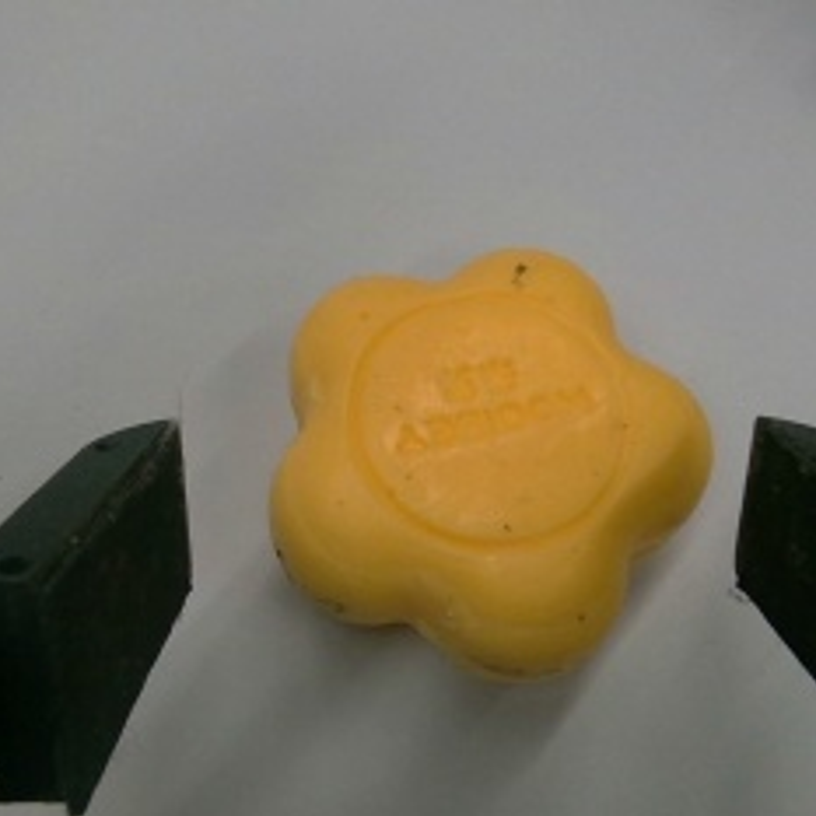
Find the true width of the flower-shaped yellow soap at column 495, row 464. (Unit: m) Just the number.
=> 0.055
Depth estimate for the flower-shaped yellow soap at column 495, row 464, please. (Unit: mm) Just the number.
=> 100
